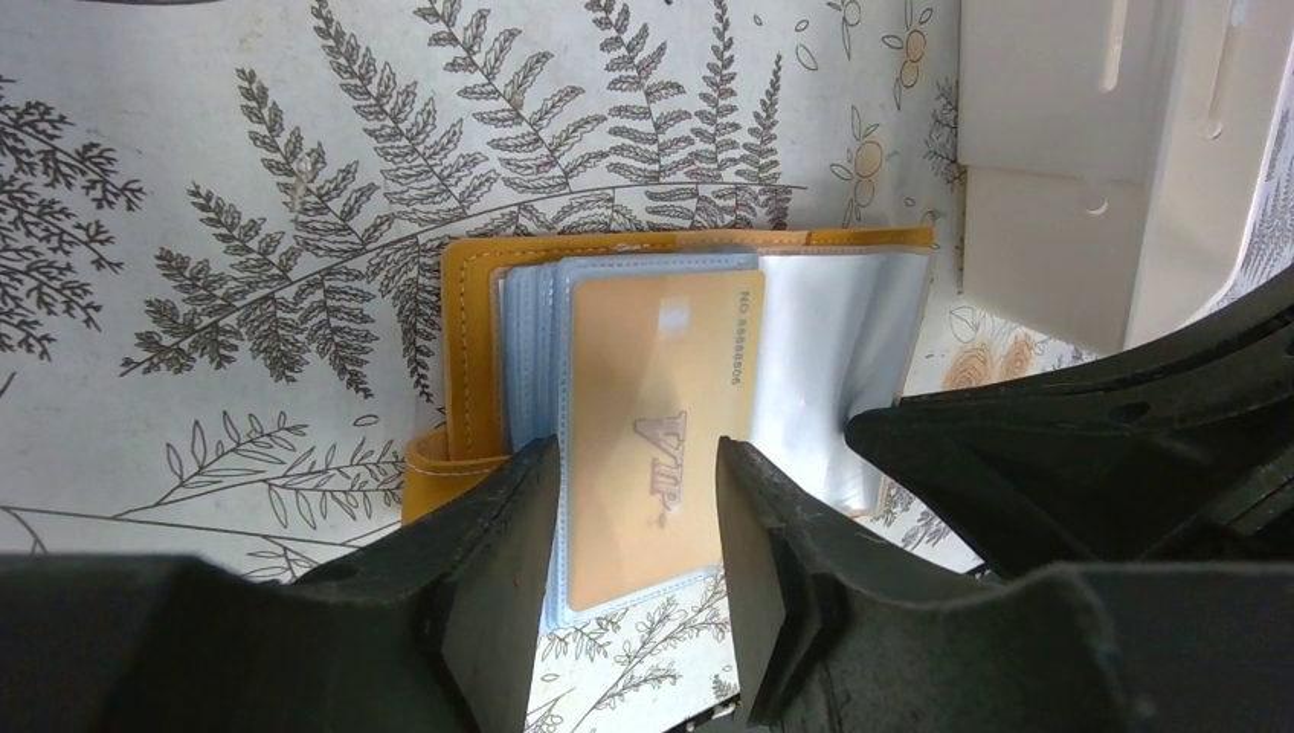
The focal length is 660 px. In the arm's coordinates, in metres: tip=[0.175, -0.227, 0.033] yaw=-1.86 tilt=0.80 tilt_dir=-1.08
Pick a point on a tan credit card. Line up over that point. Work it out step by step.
Tan credit card: at (667, 327)
Going straight down, the gripper lands at: (615, 439)
Error right in the image ≈ 0.015 m
Error up in the image ≈ 0.026 m
Image right, in the arm's axes = (cos(yaw), sin(yaw)) = (cos(-1.86), sin(-1.86)) = (-0.285, -0.958)
Image up, in the arm's axes = (-sin(yaw), cos(yaw)) = (0.958, -0.285)
Move = error right · image right + error up · image up = 0.015 · (-0.285, -0.958) + 0.026 · (0.958, -0.285) = (0.021, -0.022) m
Target = tip + move = (0.175, -0.227) + (0.021, -0.022) = (0.196, -0.249) m
Length of the move = √(0.021² + (-0.022)²) = 0.030 m
Lined up already (within 0.02 m)? 0.030 ≥ 0.02, so no
